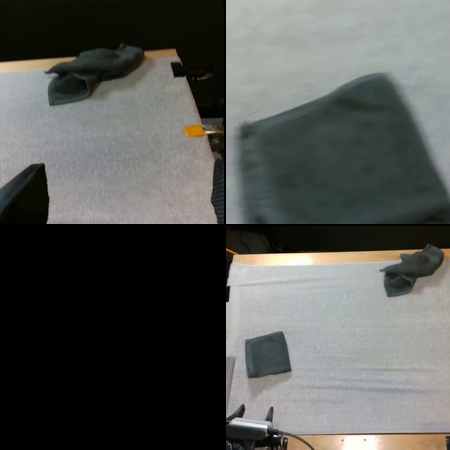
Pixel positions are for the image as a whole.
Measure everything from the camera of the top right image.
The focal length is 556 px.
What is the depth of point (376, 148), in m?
0.421
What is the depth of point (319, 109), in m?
0.453
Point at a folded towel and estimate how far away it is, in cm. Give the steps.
Pixel: (341, 168)
Endpoints: (243, 199), (425, 145)
Span in pixels = sqrt((425 - 243)^2 + (199 - 145)^2) = 190 px
True span ≈ 14.1 cm
Distance from the camera = focal length * true span / span in pixels = 556 * 14.1 / 190 = 41.3 cm
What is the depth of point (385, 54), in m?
0.506
